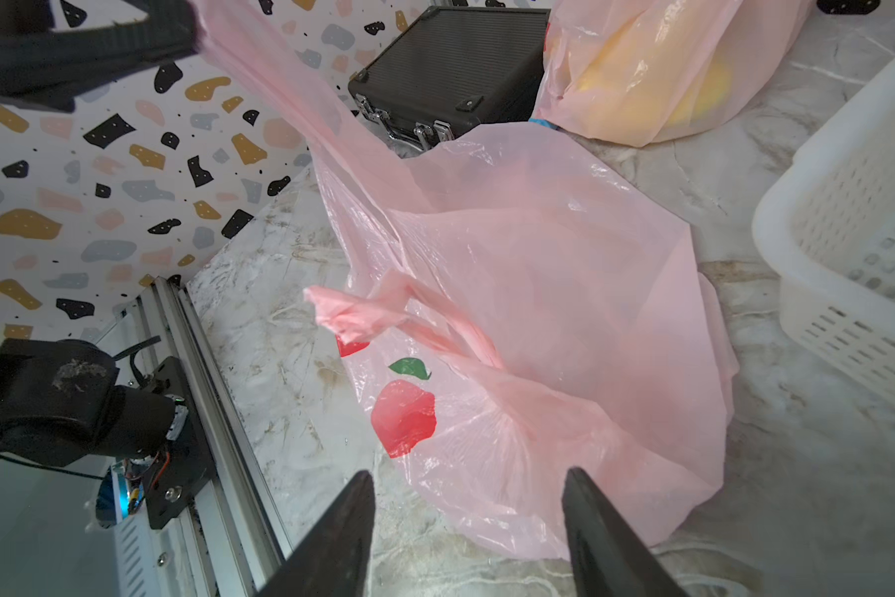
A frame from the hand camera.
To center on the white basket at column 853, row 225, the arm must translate right.
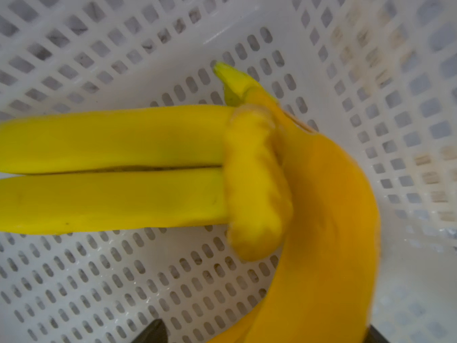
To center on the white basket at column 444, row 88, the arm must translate right.
